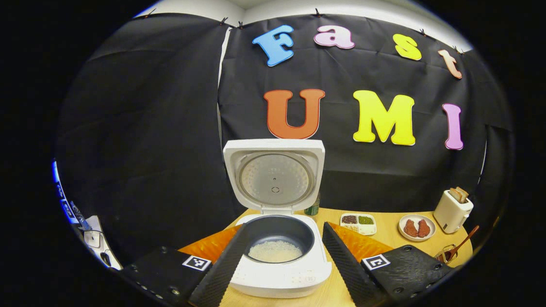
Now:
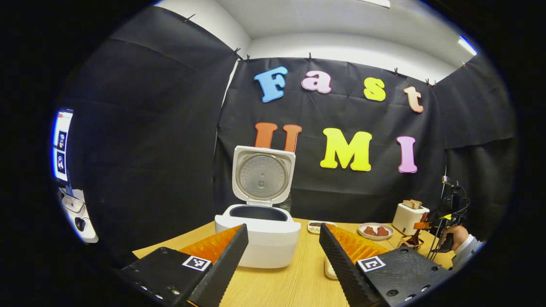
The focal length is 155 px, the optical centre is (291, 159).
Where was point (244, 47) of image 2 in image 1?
[234, 17]
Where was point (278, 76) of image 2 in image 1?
[283, 35]
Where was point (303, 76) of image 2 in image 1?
[315, 32]
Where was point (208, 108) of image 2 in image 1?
[202, 87]
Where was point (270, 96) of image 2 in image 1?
[277, 59]
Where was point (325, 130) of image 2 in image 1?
[356, 93]
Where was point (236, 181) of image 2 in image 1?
[238, 189]
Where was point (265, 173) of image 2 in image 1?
[278, 178]
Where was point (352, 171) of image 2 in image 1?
[393, 146]
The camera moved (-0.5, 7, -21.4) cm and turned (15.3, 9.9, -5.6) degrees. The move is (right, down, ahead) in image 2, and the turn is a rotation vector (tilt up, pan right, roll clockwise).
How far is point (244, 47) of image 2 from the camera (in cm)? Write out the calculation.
Same point in image 1: (234, 17)
Lens distortion: too large to triangulate
Depth by eye ~ 109.8 cm
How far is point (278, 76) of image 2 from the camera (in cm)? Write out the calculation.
Same point in image 1: (283, 35)
Lens distortion: too large to triangulate
Depth by eye ~ 103.4 cm
